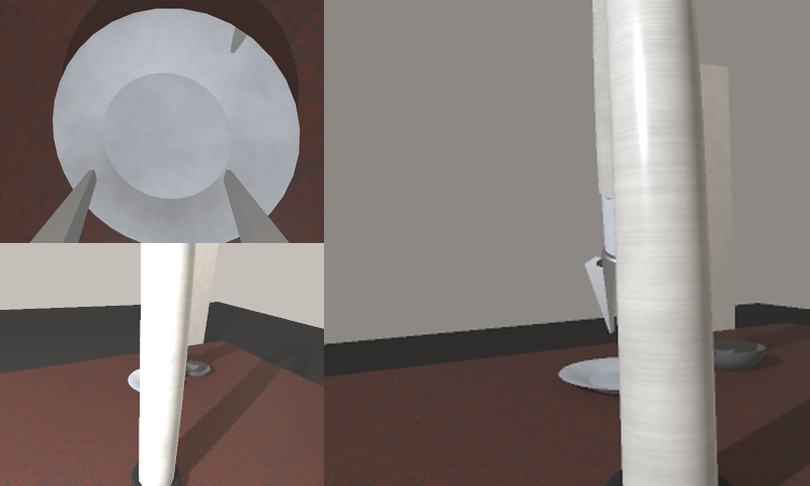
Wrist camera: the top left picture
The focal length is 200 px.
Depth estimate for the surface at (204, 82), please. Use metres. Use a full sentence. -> The range from the camera to the surface at (204, 82) is 0.136m.
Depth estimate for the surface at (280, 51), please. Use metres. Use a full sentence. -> The range from the camera to the surface at (280, 51) is 0.127m.
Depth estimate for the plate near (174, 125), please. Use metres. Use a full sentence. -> The range from the camera to the plate near (174, 125) is 0.149m.
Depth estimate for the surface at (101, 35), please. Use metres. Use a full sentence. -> The range from the camera to the surface at (101, 35) is 0.136m.
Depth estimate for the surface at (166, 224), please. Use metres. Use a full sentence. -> The range from the camera to the surface at (166, 224) is 0.162m.
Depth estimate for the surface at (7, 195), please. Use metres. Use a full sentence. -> The range from the camera to the surface at (7, 195) is 0.212m.
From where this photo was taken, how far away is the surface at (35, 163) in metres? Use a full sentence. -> Seen from the camera, the surface at (35, 163) lies at a depth of 0.194m.
